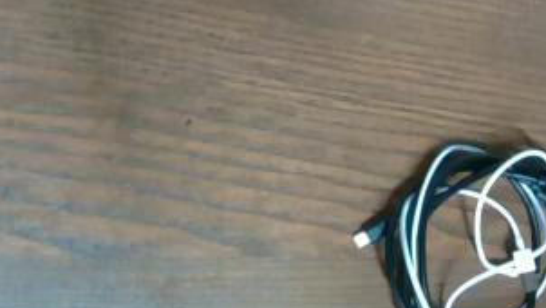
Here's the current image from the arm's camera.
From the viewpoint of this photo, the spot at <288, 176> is 334 millimetres away.
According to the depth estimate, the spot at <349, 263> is 341 millimetres from the camera.
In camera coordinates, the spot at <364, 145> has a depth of 350 millimetres.
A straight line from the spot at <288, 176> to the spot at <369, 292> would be 85 millimetres long.
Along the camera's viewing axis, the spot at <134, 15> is 316 millimetres out.
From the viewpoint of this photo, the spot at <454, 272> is 362 millimetres away.
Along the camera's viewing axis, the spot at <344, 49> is 351 millimetres out.
